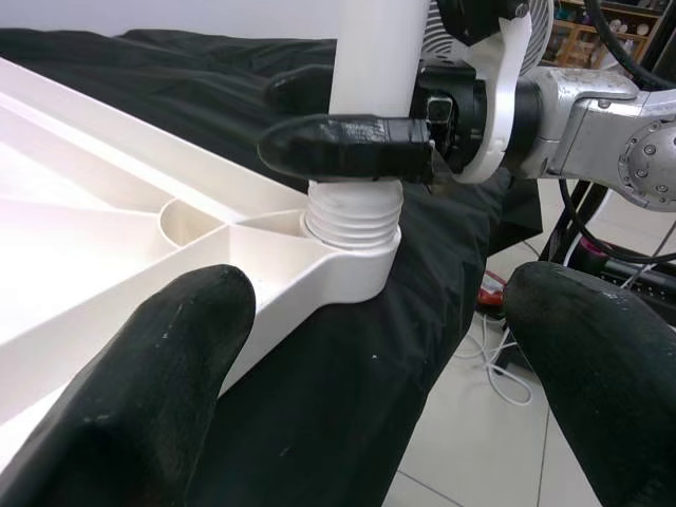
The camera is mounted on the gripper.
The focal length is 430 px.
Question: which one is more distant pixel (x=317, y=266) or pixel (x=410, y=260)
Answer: Pixel (x=410, y=260).

